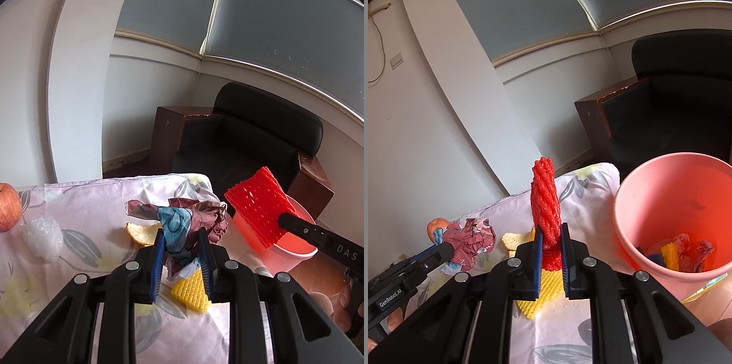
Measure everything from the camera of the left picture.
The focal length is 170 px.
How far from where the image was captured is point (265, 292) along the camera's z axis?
61mm

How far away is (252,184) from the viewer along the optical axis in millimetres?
204

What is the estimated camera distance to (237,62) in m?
1.092

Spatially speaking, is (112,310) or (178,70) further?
(178,70)

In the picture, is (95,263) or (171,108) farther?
(171,108)

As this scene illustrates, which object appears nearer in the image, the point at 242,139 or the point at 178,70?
the point at 242,139

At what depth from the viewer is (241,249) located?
0.883ft

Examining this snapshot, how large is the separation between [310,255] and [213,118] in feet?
3.050

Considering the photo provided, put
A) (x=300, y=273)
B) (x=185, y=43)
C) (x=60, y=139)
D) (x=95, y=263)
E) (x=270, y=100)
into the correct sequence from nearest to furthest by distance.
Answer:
1. (x=95, y=263)
2. (x=60, y=139)
3. (x=300, y=273)
4. (x=270, y=100)
5. (x=185, y=43)

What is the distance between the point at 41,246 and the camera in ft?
0.525

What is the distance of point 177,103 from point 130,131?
0.515 meters

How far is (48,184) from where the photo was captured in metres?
0.276

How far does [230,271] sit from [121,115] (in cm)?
120.7

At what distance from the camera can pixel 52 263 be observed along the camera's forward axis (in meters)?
0.174

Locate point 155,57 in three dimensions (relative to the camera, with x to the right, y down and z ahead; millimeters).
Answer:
(-177, -858, 956)

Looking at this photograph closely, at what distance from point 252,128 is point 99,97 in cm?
92.8

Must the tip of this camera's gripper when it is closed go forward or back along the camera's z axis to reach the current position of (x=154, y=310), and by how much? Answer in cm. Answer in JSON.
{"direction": "forward", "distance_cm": 4.1}

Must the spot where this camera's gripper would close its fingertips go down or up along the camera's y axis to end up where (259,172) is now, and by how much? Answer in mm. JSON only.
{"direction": "up", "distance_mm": 54}

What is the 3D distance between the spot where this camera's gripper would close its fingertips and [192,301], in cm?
11.9

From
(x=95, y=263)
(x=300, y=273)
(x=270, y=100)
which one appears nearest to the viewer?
(x=95, y=263)

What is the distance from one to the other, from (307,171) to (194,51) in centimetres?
132.7

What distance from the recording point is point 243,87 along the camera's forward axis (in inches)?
42.48

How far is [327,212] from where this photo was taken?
1.056 meters

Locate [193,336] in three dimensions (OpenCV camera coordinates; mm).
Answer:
(14, 186, 146)

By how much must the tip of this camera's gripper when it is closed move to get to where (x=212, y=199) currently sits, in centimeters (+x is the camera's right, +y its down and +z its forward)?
(6.5, -0.3, 24.1)

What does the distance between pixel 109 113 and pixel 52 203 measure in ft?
2.986

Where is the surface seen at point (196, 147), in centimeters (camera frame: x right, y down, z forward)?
(8.5, -19.6, 95.4)
